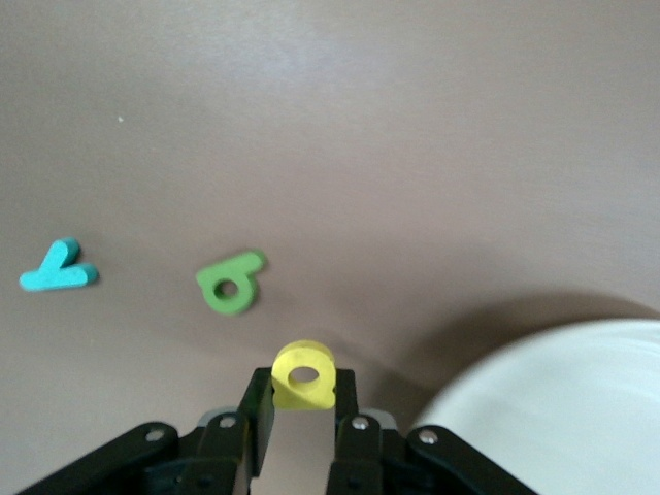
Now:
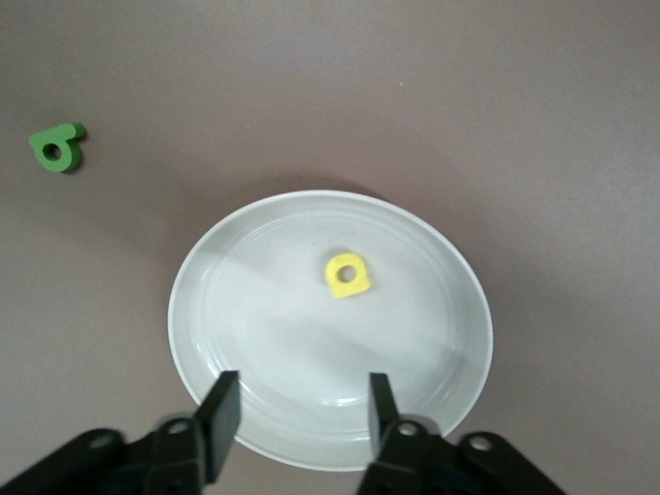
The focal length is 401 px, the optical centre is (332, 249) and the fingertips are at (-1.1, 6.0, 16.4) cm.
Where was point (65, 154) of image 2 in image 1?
[242, 290]
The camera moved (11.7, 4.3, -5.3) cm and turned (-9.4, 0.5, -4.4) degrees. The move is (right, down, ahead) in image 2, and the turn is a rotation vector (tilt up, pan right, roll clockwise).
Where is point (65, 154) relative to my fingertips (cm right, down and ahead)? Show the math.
Same point in image 1: (242, 290)
Lens distortion: small
Corrected for the turn = (242, 290) rotated by (9.4, -0.5, 4.4) degrees = (238, 217)
Shift in x = 238 - 65 = 173 px
Pixels from centre = 238 - 332 = -94 px
Depth = (focal length × move right - pixels from centre × move ahead) / shift = (401 × 11.7 - (-94) × (-5.3)) / 173 = (4691.7 - 498.2) / 173 = 4193.5 / 173 = 24.2 cm
Right of the camera ≈ -16.4 cm
Down from the camera ≈ -5.8 cm
From the fingertips = (right, down, depth) - fingertips = (-16.4, -5.8, 24.2) - (-1.1, 6.0, 16.4) = (-15.3, -11.8, 7.8) cm
Between the fingers? no
